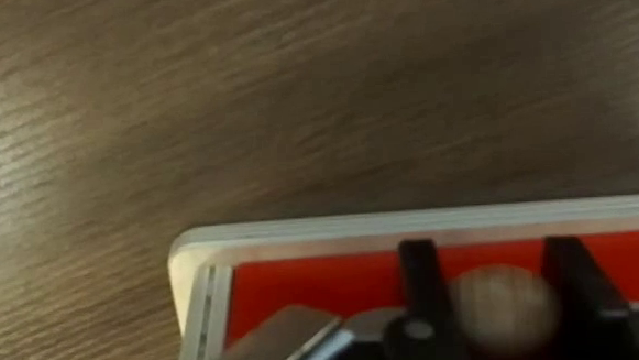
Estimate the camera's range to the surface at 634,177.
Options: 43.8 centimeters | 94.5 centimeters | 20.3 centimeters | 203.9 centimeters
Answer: 20.3 centimeters
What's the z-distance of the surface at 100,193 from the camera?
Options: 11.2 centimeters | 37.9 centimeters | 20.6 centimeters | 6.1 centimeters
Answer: 20.6 centimeters
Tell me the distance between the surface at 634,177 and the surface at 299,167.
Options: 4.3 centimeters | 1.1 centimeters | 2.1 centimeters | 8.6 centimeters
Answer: 8.6 centimeters
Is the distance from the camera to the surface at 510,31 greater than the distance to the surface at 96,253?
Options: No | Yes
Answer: No
